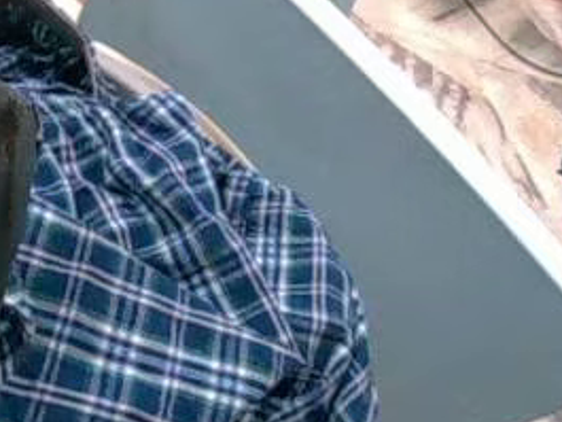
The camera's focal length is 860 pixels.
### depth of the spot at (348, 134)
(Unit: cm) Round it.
About 45 cm

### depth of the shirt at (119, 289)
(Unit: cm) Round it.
About 28 cm

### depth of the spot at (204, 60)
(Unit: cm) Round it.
About 49 cm

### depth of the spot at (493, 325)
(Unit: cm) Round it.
About 44 cm

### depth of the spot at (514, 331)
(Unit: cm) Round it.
About 44 cm

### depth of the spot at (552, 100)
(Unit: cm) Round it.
About 164 cm

